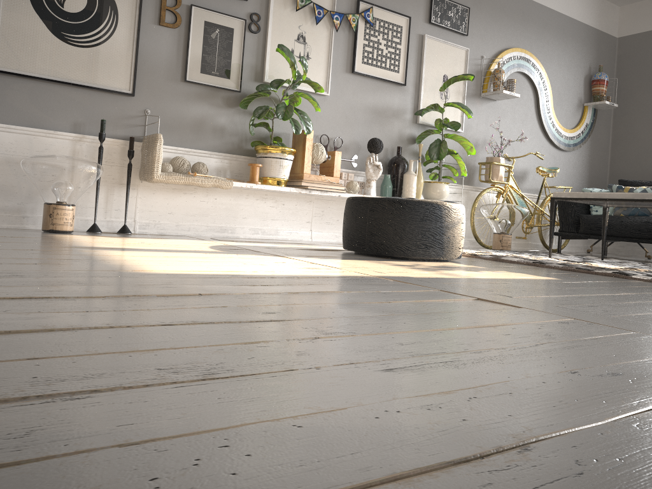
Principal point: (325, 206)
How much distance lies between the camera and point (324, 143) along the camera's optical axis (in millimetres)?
4507

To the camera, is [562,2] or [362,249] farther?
[562,2]

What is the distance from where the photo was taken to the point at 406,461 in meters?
0.52

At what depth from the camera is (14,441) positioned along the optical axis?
501 mm

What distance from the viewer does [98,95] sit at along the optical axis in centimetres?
354

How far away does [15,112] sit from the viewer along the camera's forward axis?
130 inches

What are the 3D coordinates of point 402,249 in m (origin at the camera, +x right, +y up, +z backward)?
(0.42, -0.24, -3.07)

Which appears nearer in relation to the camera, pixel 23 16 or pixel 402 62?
pixel 23 16

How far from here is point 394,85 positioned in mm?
4896

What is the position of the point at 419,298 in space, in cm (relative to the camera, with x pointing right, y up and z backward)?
(27, -27, -161)

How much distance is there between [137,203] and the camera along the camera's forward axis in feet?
12.1

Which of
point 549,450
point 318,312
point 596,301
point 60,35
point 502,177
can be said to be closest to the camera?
point 549,450

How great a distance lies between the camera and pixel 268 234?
4.23 metres

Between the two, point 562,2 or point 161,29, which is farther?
point 562,2

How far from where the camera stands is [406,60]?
493cm

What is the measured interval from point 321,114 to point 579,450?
4035 millimetres

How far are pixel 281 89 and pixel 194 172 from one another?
1091 millimetres

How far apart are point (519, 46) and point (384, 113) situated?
1.97 metres

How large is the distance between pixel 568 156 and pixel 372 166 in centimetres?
299

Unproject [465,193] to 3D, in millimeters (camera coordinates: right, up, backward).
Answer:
(1342, 117, -5434)

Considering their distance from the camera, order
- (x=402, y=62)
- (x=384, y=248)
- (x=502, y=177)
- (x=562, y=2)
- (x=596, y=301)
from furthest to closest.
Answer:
1. (x=562, y=2)
2. (x=502, y=177)
3. (x=402, y=62)
4. (x=384, y=248)
5. (x=596, y=301)

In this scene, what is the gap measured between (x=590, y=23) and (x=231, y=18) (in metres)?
4.57

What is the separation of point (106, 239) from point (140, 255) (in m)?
0.80
